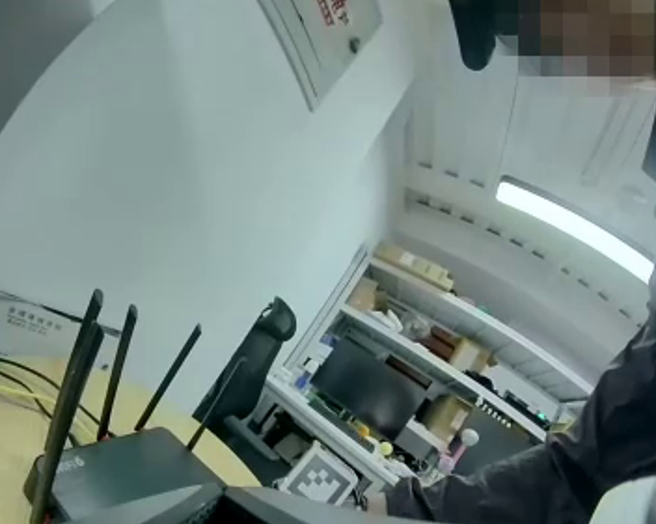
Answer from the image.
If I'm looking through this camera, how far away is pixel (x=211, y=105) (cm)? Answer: 57.2
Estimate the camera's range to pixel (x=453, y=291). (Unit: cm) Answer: 213.1
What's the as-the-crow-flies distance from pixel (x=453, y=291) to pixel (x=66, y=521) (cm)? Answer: 232.7
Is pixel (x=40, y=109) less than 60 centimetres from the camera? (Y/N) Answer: Y
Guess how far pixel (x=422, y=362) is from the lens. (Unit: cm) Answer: 209.1
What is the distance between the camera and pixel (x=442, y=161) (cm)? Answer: 251.5
